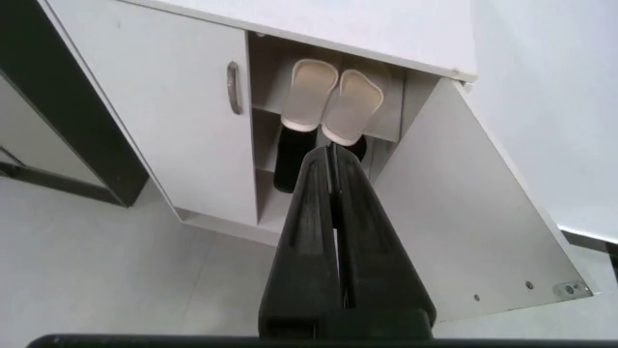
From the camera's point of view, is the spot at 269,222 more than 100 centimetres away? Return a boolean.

false

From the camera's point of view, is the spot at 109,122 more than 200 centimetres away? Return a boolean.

false

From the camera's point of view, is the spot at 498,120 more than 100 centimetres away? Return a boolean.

false

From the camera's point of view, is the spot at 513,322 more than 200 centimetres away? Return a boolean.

false

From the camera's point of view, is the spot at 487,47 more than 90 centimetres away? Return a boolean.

false

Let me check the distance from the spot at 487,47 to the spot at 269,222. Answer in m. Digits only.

0.637

